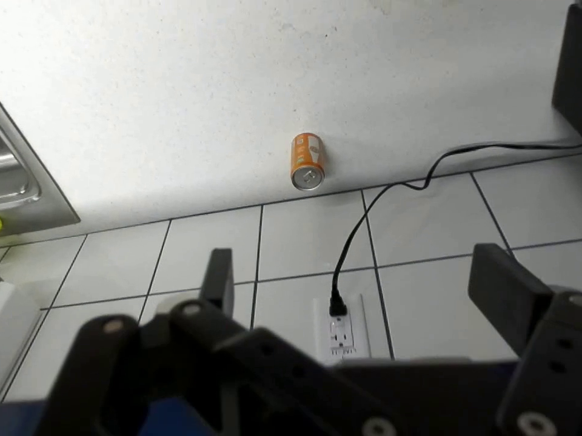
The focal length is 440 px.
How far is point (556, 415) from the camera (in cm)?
7.0
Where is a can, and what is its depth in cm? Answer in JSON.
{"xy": [305, 144], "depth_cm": 77.4}
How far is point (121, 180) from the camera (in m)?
0.88
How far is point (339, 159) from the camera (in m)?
0.83
